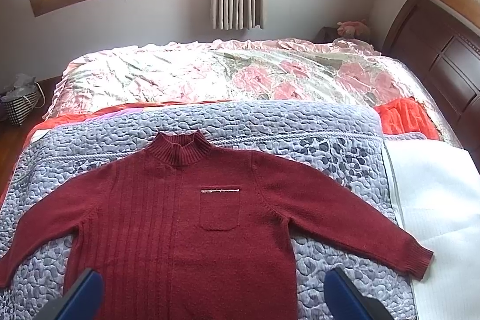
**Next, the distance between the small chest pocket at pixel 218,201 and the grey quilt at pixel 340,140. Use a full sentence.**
distance from the small chest pocket at pixel 218,201 to the grey quilt at pixel 340,140 is roughly 355mm

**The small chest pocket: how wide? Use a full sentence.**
A grasp on the small chest pocket requires a jaw opening of about 88mm.

